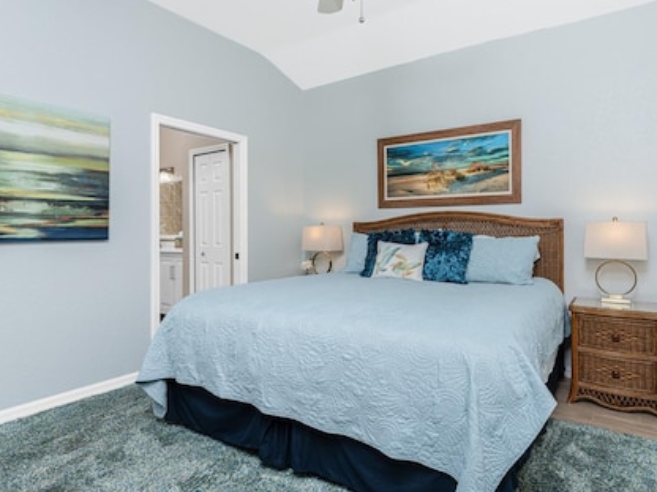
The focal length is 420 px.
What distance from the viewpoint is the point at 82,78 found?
3116 mm

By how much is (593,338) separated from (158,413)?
2.77 meters

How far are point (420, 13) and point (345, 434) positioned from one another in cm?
330

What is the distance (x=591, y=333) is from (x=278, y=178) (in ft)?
10.9

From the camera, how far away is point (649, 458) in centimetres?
193

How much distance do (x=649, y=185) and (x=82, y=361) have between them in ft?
13.8

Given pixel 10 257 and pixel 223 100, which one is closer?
pixel 10 257

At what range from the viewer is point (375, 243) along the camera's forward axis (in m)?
3.66

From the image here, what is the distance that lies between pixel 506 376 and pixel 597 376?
1.62m

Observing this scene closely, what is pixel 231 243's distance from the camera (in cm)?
452

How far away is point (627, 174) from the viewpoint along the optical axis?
2.77 meters

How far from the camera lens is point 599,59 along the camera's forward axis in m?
2.86

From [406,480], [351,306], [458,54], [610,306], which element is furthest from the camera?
[458,54]

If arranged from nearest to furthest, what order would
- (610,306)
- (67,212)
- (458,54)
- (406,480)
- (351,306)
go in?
1. (406,480)
2. (351,306)
3. (610,306)
4. (67,212)
5. (458,54)

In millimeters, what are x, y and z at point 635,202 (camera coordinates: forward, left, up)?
(2747, -2248, 318)

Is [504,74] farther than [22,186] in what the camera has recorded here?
Yes

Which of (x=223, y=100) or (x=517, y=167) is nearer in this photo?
(x=517, y=167)

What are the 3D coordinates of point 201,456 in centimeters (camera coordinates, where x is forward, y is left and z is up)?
(226, 62, -105)

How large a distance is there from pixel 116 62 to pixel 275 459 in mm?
2989

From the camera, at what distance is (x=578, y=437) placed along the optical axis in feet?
7.10

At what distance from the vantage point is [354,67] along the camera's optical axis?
13.9ft

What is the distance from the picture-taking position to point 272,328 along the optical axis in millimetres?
2046

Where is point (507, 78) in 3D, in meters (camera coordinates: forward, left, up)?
(3.33, -1.55, 1.45)
